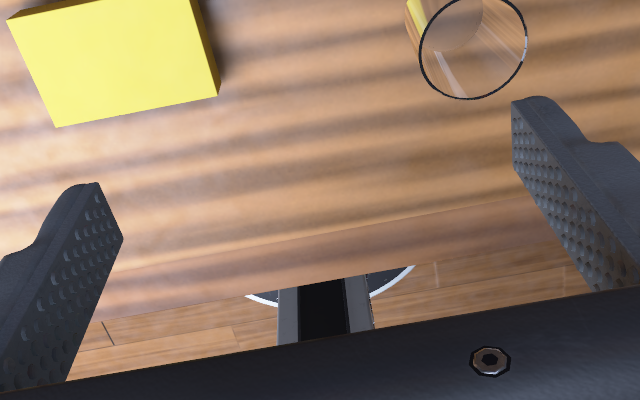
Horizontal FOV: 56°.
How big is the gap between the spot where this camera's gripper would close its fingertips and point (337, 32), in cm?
32.6

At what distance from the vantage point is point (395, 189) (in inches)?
21.39

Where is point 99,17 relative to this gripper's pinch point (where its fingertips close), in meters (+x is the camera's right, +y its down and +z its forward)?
(-0.152, -0.121, 0.261)

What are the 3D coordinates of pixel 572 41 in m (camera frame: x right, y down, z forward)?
(0.199, -0.125, 0.477)

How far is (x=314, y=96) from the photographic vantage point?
493 millimetres

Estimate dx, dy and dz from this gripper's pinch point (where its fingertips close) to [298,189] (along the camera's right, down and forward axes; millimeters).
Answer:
(-16, -2, 375)

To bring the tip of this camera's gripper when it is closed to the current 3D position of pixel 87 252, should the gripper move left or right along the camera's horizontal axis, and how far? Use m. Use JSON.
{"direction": "left", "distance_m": 0.053}

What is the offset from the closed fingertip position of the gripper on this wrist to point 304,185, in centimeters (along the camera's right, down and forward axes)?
(-1.0, -0.6, 37.3)

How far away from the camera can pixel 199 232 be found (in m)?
0.560

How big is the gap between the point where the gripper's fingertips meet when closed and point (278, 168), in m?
0.365

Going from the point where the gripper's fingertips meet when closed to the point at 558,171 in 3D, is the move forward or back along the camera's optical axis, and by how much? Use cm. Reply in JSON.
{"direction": "back", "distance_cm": 3.8}

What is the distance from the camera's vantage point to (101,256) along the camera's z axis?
15.5cm

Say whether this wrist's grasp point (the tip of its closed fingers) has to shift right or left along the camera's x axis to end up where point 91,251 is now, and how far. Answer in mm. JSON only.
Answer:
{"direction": "left", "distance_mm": 54}

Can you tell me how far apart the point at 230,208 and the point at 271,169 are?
55 mm

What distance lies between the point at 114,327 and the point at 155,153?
4.761ft

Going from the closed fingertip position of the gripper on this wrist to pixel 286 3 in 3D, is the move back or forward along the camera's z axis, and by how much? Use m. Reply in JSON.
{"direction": "forward", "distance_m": 0.288}

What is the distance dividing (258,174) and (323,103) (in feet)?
0.285

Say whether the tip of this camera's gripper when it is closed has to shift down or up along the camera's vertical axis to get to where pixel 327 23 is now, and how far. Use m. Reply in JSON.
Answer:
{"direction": "up", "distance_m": 0.128}

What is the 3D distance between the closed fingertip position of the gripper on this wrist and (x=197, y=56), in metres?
0.308

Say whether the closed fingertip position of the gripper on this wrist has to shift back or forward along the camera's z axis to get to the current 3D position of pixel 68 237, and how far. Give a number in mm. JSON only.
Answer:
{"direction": "back", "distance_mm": 23}
